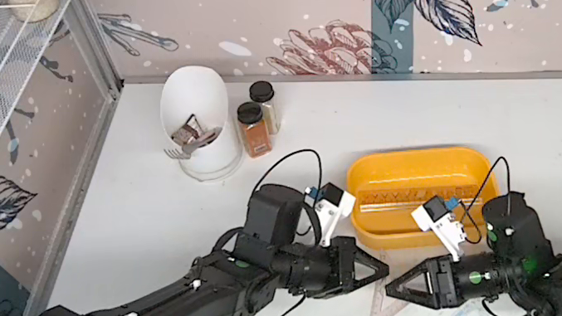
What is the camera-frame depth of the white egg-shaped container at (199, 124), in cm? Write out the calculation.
Edges: (187, 66), (211, 182)
Actual size ≈ 21.0 cm
Size in the image = sqrt((211 - 187)^2 + (182 - 66)^2) = 118 px
Focal length ≈ 600 px
Depth = focal length * actual size / size in the image = 600 * 21.0 / 118 = 106.8 cm
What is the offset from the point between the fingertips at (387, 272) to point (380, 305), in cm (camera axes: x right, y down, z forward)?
-1.0, 4.1, -1.9
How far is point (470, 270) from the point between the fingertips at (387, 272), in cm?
11.9
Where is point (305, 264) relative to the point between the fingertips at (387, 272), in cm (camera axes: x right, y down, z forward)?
-10.5, -3.0, -8.6
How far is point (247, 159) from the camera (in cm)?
109.9
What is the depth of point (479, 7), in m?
1.187
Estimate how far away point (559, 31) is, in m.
1.214
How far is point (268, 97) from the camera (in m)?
1.077
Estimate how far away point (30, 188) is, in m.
1.006
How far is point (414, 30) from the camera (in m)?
1.209
